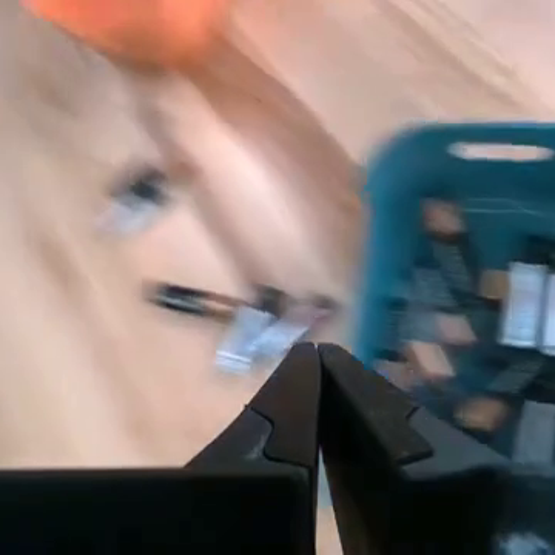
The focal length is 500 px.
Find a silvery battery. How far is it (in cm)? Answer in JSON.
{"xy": [528, 275], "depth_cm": 22.4}
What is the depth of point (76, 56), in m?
0.341
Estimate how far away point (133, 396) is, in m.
0.284
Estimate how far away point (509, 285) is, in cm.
22.6
